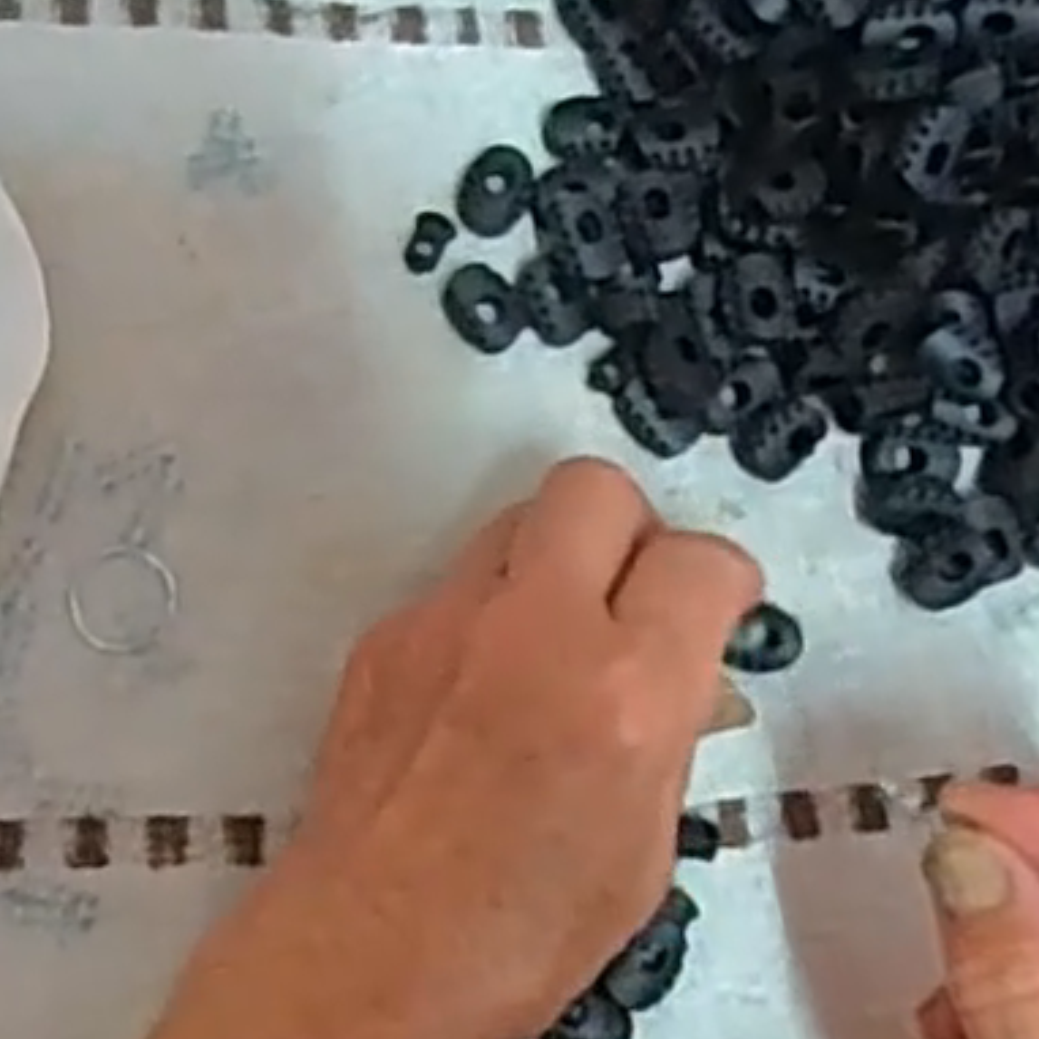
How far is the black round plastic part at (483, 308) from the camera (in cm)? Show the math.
Edge pixels: (449, 274), (514, 342)
True size ~ 2.3 cm
Apparent size = sqrt((514 - 449)**2 + (342 - 274)**2) = 94 px
Focal length ~ 1720 px
Depth = focal length * true size / apparent size = 1720 * 2.3 / 94 = 42.1 cm
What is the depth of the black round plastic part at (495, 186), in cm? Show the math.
Edge pixels: (495, 145), (495, 237)
True size ~ 2.3 cm
Apparent size = 237 - 145 = 92 px
Depth = focal length * true size / apparent size = 1720 * 2.3 / 92 = 43.0 cm
